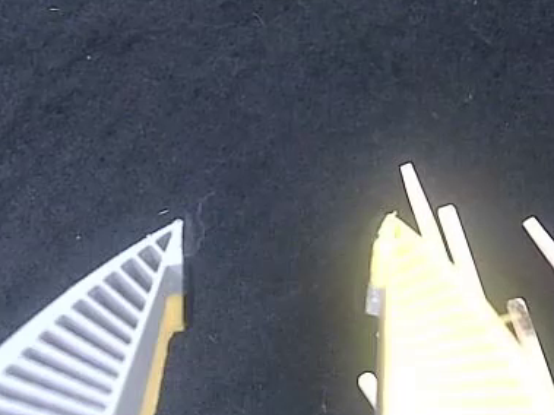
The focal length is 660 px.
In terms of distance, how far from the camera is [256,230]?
0.203 meters

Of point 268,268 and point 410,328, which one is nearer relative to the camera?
point 410,328

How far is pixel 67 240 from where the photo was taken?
7.68 inches

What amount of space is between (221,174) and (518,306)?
10.0 cm

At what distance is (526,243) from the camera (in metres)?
0.214

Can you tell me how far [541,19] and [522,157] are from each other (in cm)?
4.8

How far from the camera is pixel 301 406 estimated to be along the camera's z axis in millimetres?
201

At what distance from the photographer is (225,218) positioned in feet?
0.662

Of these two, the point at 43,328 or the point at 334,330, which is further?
the point at 334,330

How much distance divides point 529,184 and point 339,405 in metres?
0.091

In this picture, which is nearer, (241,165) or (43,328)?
(43,328)

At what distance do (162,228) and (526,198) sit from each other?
0.378ft

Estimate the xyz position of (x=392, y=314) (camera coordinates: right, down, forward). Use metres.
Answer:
(0.018, 0.017, 0.108)

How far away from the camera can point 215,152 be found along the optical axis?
0.203 meters

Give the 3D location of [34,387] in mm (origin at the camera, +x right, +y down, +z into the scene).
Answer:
(-32, 24, 89)

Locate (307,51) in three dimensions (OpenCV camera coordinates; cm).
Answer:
(1.0, -5.0, 20.9)

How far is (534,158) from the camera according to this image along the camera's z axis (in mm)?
217

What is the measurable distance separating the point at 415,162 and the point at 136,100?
0.294 feet

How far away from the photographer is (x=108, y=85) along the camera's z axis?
7.83 inches

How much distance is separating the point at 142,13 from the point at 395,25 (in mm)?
81

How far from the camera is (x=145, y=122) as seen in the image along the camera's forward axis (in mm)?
200
